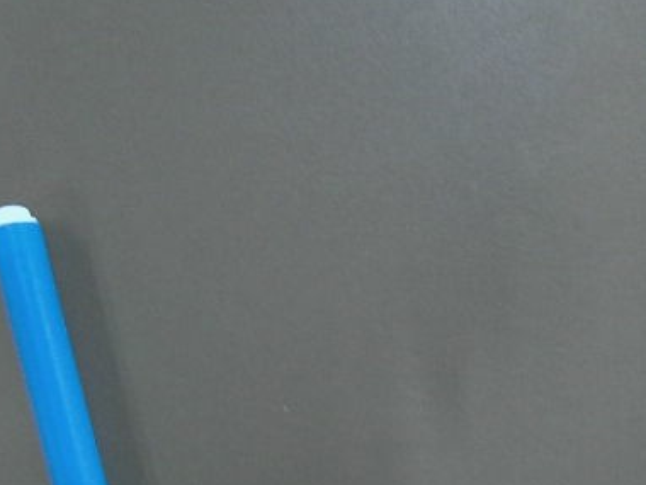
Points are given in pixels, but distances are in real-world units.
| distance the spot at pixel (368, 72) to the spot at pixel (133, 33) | 3 in. |
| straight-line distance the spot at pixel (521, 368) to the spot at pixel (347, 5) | 5 in. |
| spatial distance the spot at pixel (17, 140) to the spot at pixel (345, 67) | 4 in. |
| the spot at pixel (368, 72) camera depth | 10 in. |
